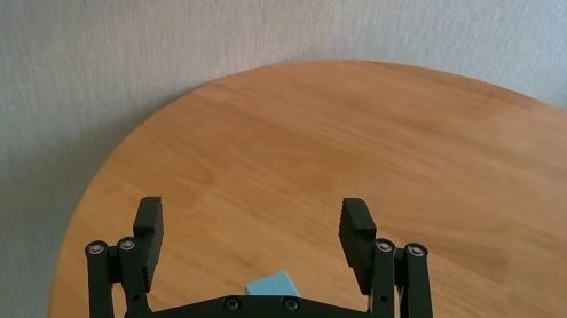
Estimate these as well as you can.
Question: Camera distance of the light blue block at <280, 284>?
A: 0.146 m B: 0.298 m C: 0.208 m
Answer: B

